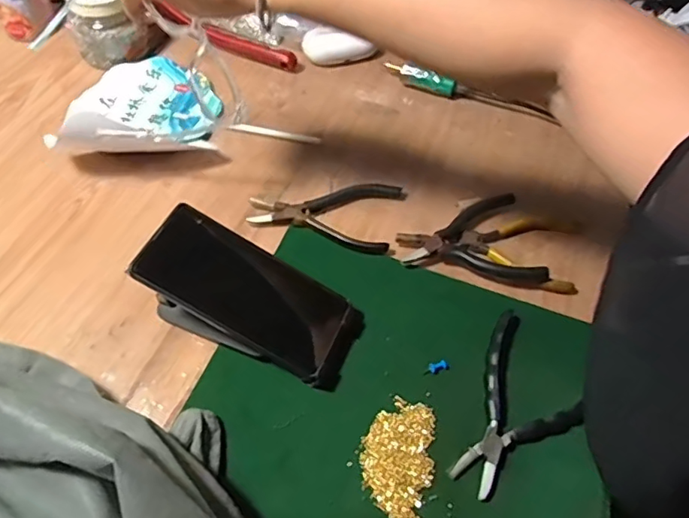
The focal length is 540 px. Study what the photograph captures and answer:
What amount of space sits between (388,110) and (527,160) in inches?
6.42

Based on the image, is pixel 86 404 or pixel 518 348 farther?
pixel 518 348

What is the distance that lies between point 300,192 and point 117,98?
0.25 metres

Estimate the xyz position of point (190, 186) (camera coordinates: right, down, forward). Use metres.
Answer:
(-0.155, -0.073, 0.541)

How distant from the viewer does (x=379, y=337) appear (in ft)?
1.49

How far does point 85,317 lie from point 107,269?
0.161 feet

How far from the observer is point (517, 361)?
1.484 ft

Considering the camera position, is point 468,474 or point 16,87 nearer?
point 468,474

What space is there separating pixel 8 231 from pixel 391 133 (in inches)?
15.87

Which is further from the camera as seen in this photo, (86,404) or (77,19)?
(77,19)

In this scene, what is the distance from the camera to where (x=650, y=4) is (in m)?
0.72

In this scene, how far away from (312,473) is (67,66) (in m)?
0.55

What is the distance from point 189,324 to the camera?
1.472 ft

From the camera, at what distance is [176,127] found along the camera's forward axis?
585 mm

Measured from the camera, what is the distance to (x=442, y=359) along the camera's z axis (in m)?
0.44

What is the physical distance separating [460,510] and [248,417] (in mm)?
166

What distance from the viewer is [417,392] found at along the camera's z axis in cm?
42.7

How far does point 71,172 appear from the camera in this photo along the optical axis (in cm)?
54.7

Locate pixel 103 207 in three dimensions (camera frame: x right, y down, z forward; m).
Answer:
(-0.234, -0.050, 0.522)

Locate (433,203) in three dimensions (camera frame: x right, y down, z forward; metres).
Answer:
(0.089, -0.055, 0.537)

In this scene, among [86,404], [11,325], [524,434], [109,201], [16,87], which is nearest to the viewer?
[86,404]

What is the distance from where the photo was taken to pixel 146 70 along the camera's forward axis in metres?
0.63

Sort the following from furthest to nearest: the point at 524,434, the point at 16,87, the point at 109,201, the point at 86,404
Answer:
the point at 16,87, the point at 109,201, the point at 524,434, the point at 86,404
